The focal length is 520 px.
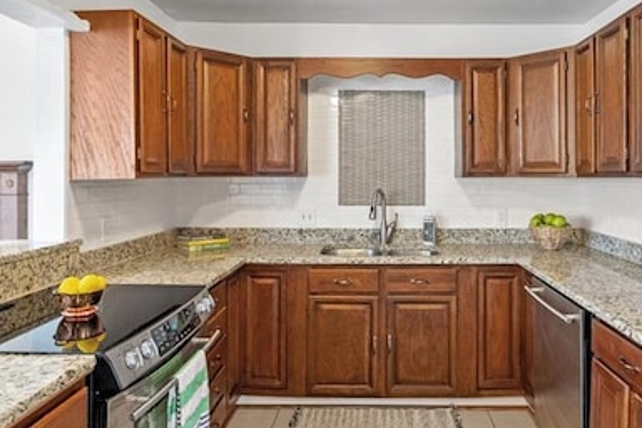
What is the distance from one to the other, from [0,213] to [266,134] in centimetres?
149

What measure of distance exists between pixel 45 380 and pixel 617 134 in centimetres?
242

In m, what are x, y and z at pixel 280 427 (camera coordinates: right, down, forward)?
(-0.22, 1.19, 3.05)

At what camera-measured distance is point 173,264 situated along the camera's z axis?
9.69 feet

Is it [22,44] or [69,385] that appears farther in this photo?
[22,44]

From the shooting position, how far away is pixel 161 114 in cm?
273

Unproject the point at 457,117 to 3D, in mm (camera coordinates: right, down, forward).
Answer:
(965, -680, 3528)

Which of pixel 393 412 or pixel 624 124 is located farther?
pixel 393 412

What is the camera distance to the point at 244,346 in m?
3.26

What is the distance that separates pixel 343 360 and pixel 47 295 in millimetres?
1681

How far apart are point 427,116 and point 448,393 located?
186cm

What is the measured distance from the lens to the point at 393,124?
3.68 m

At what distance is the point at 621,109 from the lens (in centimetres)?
228

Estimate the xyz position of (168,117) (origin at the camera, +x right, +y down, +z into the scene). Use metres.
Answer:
(-0.80, -0.51, 2.80)

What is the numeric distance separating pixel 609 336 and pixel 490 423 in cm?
134

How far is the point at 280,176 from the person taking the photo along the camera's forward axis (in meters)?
3.51

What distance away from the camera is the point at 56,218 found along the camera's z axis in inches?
96.6

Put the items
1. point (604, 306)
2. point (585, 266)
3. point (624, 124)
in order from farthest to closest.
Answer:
point (585, 266) → point (624, 124) → point (604, 306)

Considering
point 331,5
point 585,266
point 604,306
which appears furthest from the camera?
point 331,5

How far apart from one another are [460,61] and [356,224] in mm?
1348

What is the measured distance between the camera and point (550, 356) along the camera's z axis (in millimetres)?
2450

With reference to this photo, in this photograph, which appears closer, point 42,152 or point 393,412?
point 42,152

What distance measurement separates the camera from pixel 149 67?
2589mm
